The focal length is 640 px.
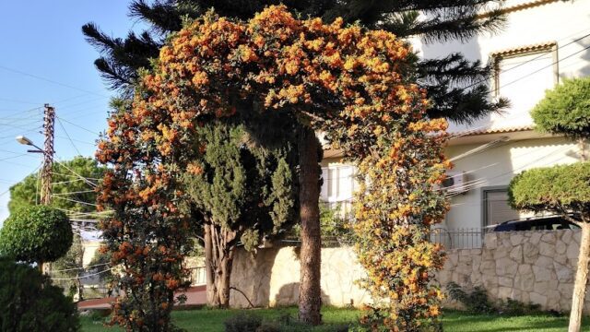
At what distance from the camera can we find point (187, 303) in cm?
1477

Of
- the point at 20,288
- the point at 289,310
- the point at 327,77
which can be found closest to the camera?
the point at 20,288

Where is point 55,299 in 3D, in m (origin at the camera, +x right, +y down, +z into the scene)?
(-1.62, 0.90, 4.31)

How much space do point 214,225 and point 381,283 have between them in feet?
27.5

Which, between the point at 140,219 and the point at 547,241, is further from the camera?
the point at 547,241

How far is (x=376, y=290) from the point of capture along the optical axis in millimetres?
6301

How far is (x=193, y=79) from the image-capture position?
6.98m

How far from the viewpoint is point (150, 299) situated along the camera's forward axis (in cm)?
686

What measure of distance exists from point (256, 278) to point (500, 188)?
6056 mm

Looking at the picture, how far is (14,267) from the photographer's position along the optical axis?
168 inches

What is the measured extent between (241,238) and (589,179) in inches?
322

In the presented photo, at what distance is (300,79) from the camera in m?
7.07

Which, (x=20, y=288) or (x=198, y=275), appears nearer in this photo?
(x=20, y=288)

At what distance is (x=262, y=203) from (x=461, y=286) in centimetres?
436

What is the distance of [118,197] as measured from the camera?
697 centimetres

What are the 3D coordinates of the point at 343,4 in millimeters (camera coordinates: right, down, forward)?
(691, -2310, 9109)

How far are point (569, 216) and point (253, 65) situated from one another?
433 cm

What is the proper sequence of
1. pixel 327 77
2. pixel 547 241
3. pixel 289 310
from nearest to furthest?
pixel 327 77
pixel 547 241
pixel 289 310

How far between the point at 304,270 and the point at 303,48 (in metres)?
3.70

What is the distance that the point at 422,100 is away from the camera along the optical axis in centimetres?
666

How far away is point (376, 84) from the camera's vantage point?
6711mm

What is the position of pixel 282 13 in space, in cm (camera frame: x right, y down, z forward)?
(-14, -168, 703)

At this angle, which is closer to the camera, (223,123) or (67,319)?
(67,319)
